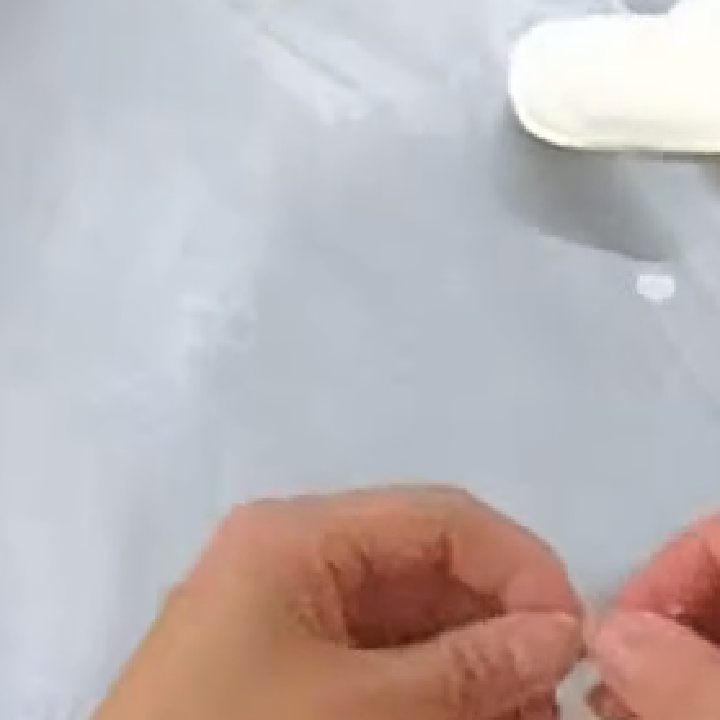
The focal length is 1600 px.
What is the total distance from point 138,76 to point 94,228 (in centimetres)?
9.3

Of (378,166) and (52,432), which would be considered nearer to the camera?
(52,432)

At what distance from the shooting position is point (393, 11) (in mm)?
646

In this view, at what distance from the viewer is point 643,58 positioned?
563 mm

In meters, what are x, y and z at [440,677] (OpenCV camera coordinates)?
(0.017, 0.067, 0.334)

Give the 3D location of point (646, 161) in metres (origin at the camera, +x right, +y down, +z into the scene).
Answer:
(0.097, -0.067, 0.552)

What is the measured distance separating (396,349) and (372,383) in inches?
0.59

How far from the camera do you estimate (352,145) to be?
570mm

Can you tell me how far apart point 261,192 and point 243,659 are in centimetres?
26.0

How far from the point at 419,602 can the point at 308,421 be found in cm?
16.3

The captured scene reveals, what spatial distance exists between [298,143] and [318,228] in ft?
0.142

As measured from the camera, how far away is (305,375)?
1.667ft

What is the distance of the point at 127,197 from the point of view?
54.6 centimetres

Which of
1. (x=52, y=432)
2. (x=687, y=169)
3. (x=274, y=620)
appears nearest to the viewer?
(x=274, y=620)

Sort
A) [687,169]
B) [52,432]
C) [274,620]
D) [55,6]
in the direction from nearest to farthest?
[274,620]
[52,432]
[687,169]
[55,6]

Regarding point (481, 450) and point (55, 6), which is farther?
point (55, 6)

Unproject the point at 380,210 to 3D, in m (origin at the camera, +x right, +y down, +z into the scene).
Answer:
(0.007, -0.051, 0.549)

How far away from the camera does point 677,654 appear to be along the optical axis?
1.078 feet

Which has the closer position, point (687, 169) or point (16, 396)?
point (16, 396)

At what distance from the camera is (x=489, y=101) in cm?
58.4

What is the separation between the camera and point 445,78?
1.974 ft

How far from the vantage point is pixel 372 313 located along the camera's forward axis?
1.718 ft

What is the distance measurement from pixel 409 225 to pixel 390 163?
0.029 meters
